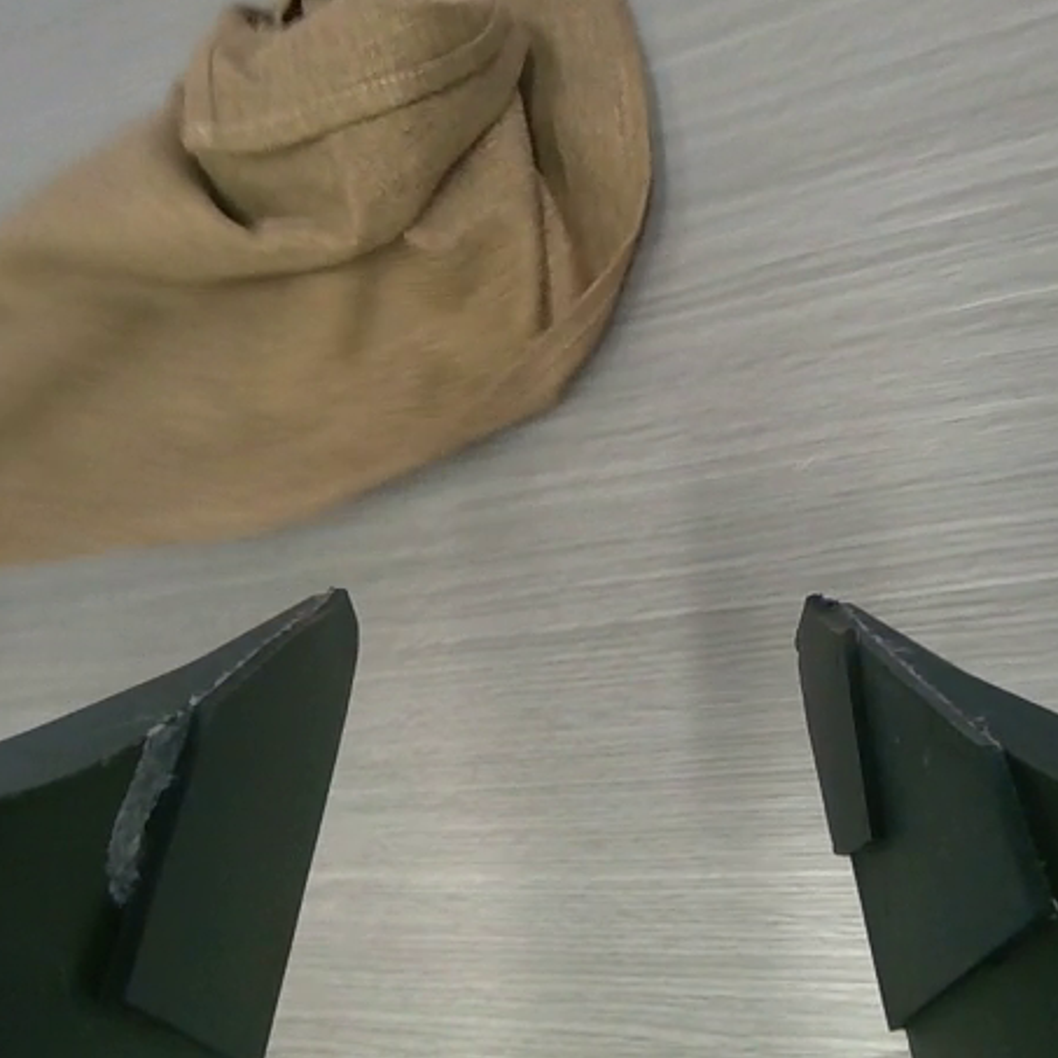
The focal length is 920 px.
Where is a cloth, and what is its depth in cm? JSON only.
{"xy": [344, 265], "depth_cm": 36.8}
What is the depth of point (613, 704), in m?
0.310
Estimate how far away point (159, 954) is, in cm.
8.6
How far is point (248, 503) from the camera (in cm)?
38.6
